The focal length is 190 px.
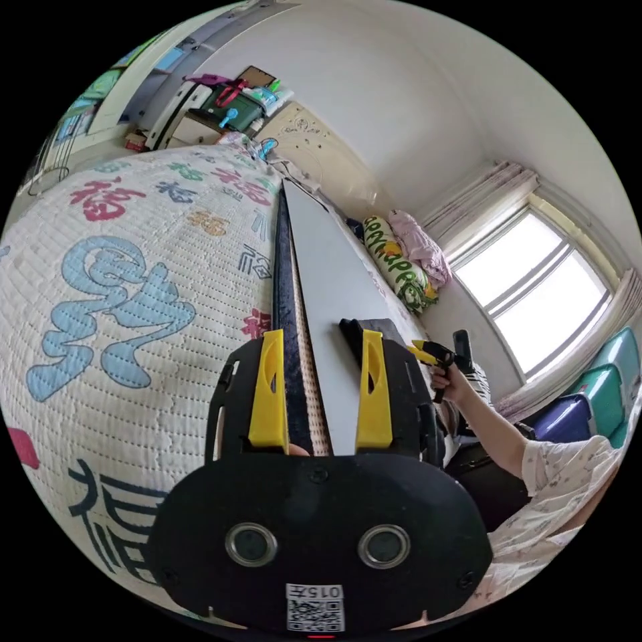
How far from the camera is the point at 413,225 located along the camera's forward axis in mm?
1543

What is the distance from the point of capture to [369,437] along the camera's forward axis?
61 mm

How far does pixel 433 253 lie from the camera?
1384mm

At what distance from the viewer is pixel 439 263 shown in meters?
1.43

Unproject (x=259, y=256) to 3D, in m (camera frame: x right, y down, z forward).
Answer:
(-0.112, -0.125, 0.310)

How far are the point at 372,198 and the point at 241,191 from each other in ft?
6.88

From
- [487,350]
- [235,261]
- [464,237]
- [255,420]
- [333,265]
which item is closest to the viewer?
[255,420]

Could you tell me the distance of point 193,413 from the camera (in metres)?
0.12

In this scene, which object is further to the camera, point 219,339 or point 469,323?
point 469,323

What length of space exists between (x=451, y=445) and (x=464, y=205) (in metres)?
2.49

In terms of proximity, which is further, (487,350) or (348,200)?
(348,200)

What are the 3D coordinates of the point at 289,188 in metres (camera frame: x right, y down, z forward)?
(-0.196, -0.823, 0.929)

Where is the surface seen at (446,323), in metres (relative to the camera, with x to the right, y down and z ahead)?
(1.207, -0.038, 1.612)

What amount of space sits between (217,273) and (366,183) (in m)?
2.34

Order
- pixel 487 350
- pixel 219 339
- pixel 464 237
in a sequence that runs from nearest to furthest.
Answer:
pixel 219 339 → pixel 487 350 → pixel 464 237

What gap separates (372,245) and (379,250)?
0.443ft

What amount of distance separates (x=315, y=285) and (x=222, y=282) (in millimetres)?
196

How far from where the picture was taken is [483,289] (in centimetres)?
157.9

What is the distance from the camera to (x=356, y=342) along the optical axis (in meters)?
0.33

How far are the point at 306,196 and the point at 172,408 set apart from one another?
57.69 inches

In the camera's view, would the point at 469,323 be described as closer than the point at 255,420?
No

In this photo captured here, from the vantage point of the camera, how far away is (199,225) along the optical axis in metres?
0.23

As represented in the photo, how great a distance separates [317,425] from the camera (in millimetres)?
196
